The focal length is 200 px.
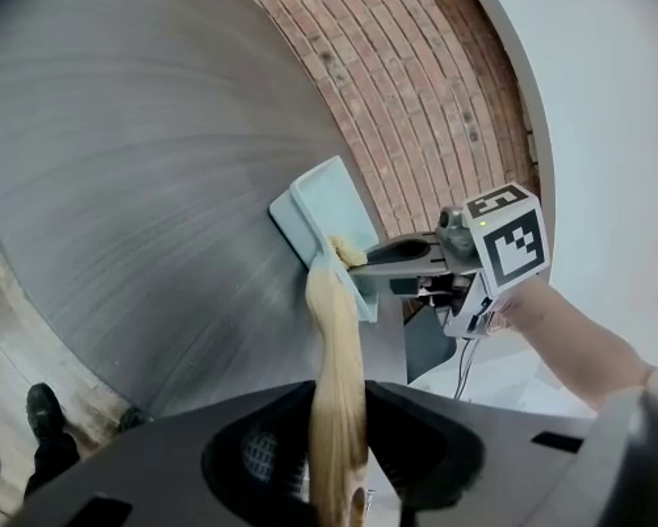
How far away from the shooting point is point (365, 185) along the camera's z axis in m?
0.70

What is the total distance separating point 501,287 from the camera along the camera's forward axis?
0.14 m

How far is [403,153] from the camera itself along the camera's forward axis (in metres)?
0.64

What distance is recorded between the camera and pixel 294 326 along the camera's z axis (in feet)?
0.45

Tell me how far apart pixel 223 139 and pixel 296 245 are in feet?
0.32

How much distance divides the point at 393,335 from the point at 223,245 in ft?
1.35

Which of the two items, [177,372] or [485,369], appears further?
[485,369]

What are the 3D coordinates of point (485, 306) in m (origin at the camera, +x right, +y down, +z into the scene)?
(0.145, 0.037, 0.152)

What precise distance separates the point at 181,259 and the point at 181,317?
0.03 meters

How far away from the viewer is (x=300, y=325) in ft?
0.47

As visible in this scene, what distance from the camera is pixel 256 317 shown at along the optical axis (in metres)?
0.11

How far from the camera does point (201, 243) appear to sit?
0.09 m

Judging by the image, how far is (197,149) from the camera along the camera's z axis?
10.2 cm

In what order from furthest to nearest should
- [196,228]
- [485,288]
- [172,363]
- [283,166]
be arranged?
[283,166] → [485,288] → [196,228] → [172,363]

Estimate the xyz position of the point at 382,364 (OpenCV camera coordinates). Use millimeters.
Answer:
(89, 166, 295)

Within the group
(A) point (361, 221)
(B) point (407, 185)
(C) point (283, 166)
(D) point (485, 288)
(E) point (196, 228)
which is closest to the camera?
(E) point (196, 228)

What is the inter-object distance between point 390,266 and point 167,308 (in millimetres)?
180

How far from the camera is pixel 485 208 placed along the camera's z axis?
5.76 inches

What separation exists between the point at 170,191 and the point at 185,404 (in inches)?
3.76

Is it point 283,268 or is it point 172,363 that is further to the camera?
point 283,268

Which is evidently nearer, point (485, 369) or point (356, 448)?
point (356, 448)

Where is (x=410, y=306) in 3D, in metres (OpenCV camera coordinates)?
(0.414, 0.215, 0.943)

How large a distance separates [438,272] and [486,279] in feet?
0.14
